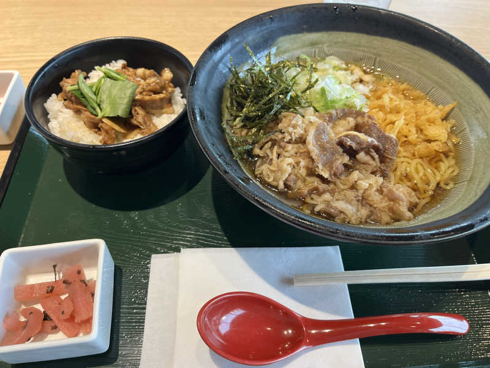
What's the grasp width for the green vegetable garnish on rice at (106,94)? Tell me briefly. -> Roughly 5.1 cm.
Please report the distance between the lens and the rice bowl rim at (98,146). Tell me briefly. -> The depth is 27.1 cm.
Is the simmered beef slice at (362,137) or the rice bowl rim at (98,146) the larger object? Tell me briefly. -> That would be the rice bowl rim.
